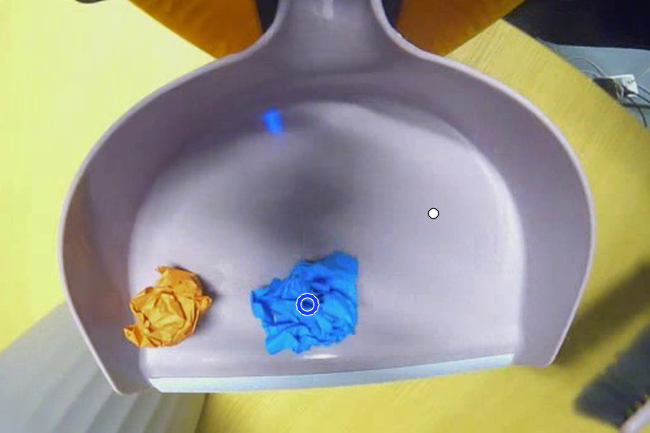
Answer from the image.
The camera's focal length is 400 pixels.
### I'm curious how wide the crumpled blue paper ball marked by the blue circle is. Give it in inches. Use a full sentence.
The breadth of the crumpled blue paper ball marked by the blue circle is about 1.7 in.

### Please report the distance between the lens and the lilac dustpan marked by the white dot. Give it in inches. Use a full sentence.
From where the picture was taken, the lilac dustpan marked by the white dot is about 6.5 in away.

